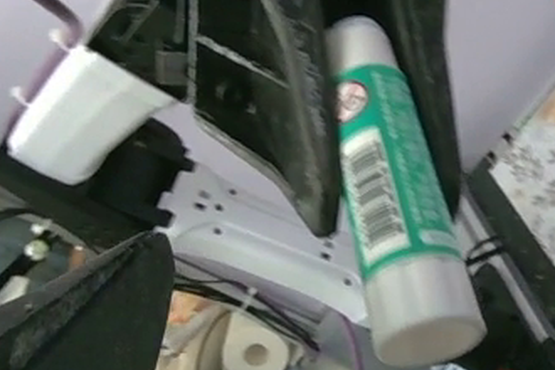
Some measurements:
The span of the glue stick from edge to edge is 1.9 centimeters.
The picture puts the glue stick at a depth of 13.3 centimeters.
